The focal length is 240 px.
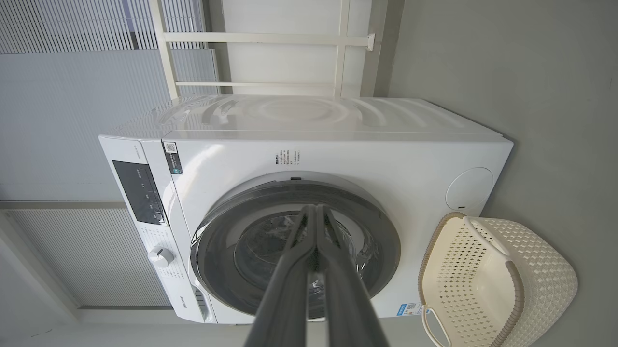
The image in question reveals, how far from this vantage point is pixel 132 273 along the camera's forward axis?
162.5cm

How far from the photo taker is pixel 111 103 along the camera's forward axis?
1.125 m

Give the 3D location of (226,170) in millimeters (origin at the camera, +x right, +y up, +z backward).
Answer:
(-157, 3, -450)

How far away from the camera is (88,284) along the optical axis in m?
1.664

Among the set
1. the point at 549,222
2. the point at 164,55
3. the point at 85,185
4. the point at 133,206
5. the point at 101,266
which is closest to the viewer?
the point at 549,222

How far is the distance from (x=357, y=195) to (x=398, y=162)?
0.109 metres

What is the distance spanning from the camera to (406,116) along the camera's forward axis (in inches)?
22.85

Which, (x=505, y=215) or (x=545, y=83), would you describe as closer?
(x=545, y=83)

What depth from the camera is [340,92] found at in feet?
3.639

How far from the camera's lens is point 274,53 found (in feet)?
3.500

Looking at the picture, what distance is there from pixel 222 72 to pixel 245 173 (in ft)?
2.773

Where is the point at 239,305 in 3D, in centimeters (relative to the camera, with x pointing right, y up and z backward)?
(-17.5, -33.8, -58.8)

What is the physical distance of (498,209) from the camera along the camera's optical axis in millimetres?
502

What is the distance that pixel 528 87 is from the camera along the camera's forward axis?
42.8 cm

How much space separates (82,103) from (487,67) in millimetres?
1645

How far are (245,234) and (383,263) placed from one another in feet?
1.016

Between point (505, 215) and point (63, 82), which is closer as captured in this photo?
point (505, 215)

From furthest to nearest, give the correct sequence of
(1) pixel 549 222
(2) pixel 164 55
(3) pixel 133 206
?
(2) pixel 164 55
(3) pixel 133 206
(1) pixel 549 222

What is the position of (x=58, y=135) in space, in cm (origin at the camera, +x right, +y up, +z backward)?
(-132.5, 19.5, -118.2)

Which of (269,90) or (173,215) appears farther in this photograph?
(269,90)

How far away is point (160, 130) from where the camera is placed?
1.520ft

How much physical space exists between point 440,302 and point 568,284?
0.280m

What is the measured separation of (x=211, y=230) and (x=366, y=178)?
32.1cm
